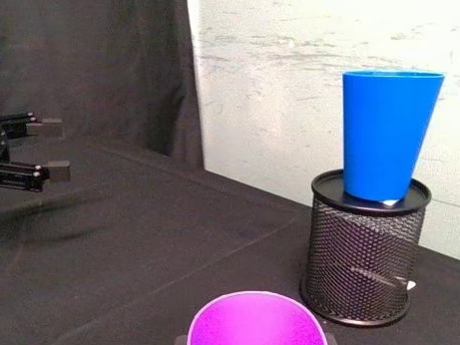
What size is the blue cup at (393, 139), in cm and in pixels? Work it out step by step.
True size ≈ 8.5 cm
Opposite edges: (393, 72), (393, 199)
Apparent size = 199 − 72 = 127 px
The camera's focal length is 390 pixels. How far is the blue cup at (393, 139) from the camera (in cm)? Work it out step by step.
Depth = focal length × true size / apparent size = 390 × 8.5 / 127 = 26.1 cm
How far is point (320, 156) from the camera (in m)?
0.808
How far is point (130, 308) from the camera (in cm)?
32.1
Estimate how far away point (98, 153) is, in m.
0.743
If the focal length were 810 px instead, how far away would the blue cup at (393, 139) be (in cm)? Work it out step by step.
Depth = focal length × true size / apparent size = 810 × 8.5 / 127 = 54.2 cm
